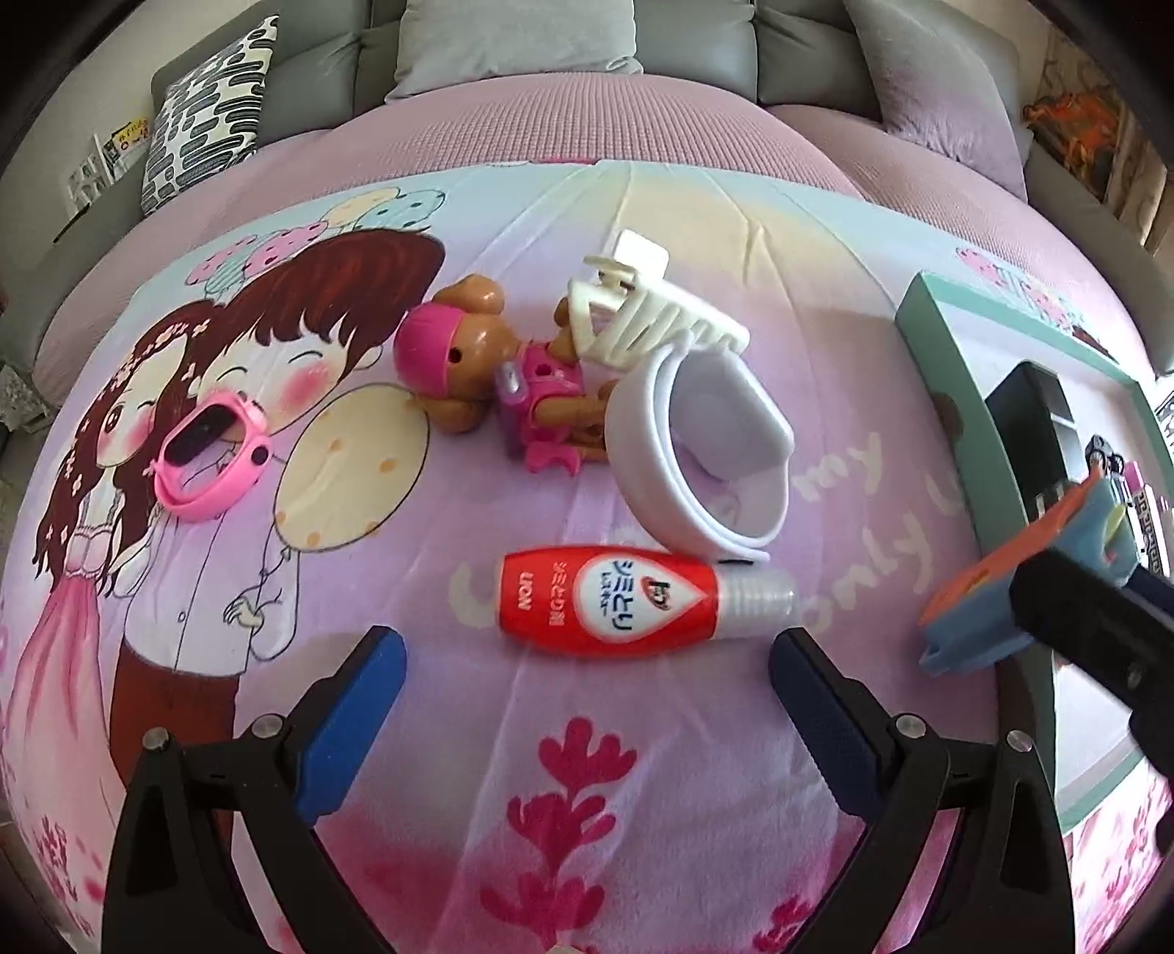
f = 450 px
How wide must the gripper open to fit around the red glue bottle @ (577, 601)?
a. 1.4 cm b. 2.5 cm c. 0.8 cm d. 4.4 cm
b
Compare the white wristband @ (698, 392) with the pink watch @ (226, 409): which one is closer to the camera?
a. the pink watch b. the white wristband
b
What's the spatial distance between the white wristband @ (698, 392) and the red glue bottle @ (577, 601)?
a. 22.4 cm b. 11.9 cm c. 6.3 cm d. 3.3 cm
c
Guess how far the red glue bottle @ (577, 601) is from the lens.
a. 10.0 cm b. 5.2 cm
a
